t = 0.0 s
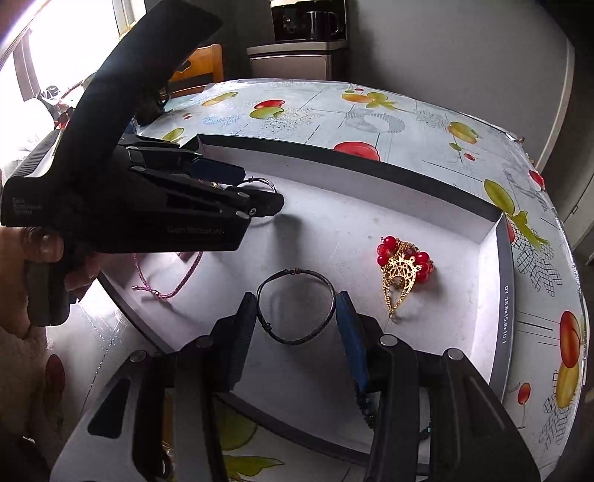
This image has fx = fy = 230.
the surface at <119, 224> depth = 0.066 m.
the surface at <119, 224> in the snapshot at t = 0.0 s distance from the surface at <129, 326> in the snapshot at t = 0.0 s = 0.119 m.
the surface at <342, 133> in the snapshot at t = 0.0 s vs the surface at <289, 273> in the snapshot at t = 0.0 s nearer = The surface at <289, 273> in the snapshot at t = 0.0 s.
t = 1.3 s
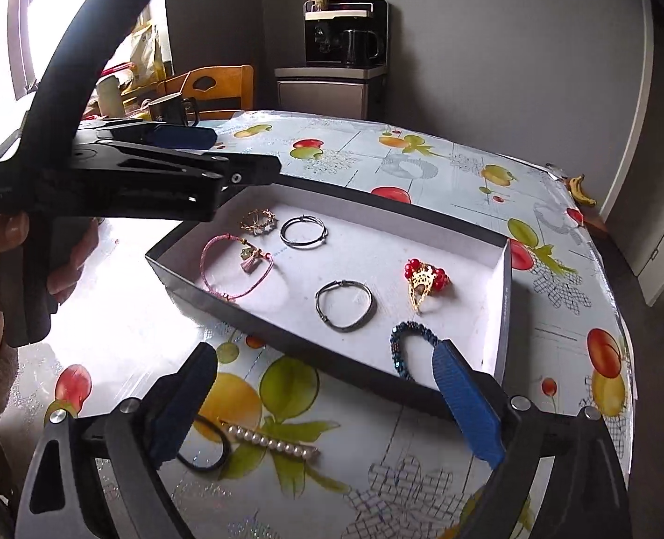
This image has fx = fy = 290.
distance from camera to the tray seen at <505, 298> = 0.196 m.
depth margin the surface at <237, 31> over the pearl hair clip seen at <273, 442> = 0.848 m.
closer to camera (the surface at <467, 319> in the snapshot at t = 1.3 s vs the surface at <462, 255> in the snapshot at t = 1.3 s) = The surface at <467, 319> in the snapshot at t = 1.3 s.
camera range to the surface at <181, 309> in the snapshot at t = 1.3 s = 0.232 m.
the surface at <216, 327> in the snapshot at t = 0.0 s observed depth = 0.084 m.
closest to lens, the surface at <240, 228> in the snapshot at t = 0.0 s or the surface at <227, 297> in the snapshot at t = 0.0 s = The surface at <240, 228> in the snapshot at t = 0.0 s.
